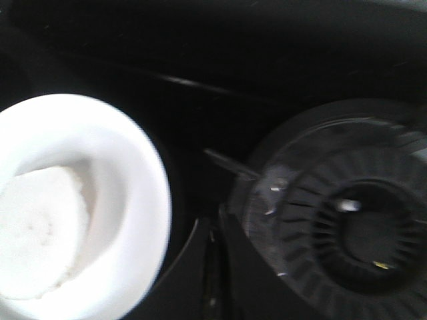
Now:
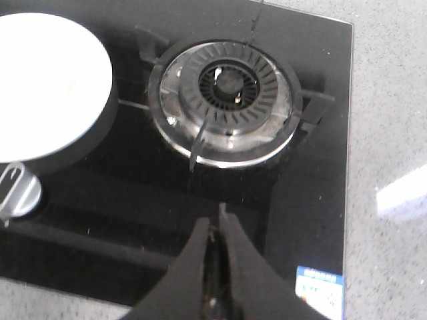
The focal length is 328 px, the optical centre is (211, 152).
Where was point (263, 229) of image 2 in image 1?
out of view
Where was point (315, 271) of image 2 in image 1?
out of view
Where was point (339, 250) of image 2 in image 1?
out of view
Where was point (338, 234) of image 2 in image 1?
out of view
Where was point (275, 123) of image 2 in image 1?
out of view
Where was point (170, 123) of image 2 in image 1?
hidden
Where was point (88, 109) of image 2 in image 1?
[138, 261]
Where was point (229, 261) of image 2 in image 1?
on the gripper
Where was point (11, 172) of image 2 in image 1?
out of view
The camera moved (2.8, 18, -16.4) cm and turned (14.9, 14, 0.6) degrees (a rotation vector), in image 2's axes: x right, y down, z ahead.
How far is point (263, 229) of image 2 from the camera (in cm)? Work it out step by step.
In image 1: out of view, so can't triangulate
Depth ≈ 32.9 cm
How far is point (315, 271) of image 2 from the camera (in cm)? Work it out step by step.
In image 1: out of view, so can't triangulate
Depth ≈ 31.7 cm
